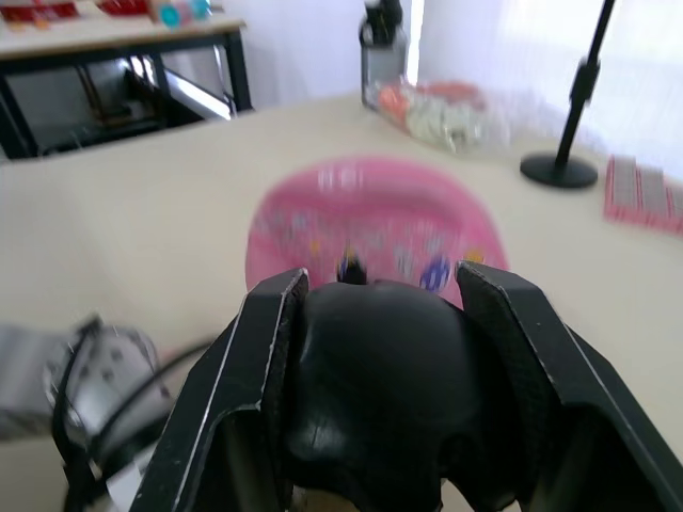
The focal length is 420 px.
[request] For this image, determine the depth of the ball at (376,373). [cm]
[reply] 6.5
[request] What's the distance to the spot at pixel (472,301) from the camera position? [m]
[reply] 0.086
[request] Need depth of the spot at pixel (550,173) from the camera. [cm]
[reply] 57.8
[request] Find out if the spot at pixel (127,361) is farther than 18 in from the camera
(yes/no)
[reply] no
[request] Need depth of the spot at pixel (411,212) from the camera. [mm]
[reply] 262
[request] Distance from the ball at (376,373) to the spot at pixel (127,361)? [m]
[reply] 0.219
